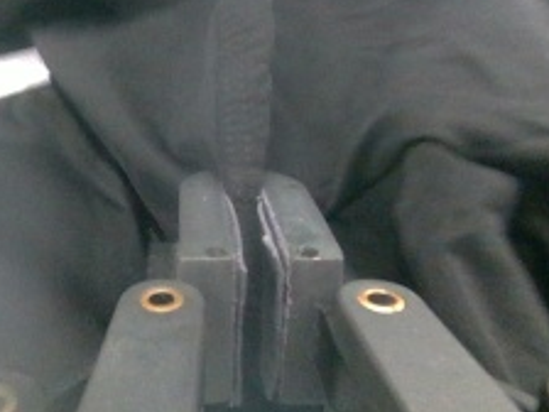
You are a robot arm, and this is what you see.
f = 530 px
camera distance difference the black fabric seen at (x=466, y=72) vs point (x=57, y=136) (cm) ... 2.4
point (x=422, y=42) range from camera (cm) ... 17.6
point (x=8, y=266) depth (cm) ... 12.3
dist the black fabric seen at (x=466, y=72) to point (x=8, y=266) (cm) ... 14.4
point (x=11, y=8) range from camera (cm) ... 15.4
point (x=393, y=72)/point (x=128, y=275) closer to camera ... point (x=128, y=275)
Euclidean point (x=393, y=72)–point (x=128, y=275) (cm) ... 10.3
